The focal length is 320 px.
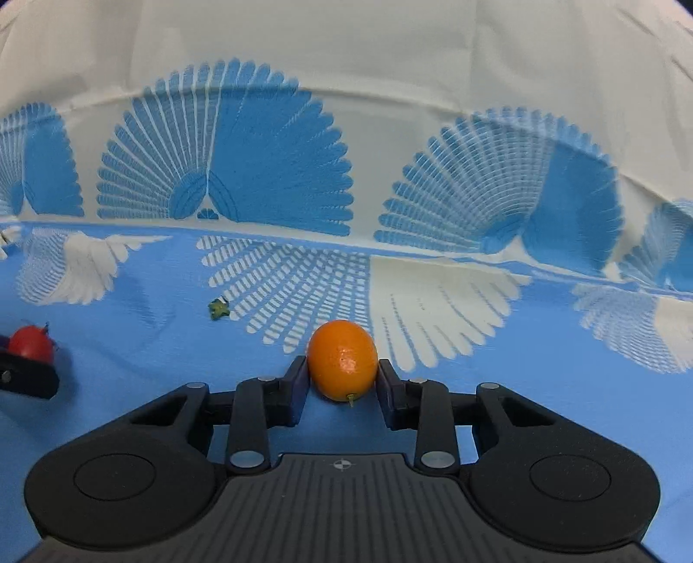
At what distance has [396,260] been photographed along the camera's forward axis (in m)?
0.252

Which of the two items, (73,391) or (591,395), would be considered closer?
(73,391)

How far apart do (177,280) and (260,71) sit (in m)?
0.186

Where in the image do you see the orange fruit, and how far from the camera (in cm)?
[343,360], 13.0 cm

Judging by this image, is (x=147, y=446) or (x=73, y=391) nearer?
(x=147, y=446)

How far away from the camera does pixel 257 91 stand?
23.0 cm

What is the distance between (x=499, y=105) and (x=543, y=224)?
11.9 centimetres

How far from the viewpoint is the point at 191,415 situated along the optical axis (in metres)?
0.072

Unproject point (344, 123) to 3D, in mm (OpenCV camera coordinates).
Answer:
(1, -137, 242)

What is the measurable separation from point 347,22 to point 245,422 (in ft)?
0.948

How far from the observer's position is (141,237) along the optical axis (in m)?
0.251

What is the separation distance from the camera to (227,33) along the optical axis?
20.5cm

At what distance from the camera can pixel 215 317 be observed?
201 millimetres

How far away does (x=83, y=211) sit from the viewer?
0.271 metres

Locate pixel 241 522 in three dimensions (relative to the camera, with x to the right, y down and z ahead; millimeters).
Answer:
(-16, 36, 39)

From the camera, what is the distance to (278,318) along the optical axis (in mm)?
203

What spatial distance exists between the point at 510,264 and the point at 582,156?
0.441 feet

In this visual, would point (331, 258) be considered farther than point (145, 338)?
Yes
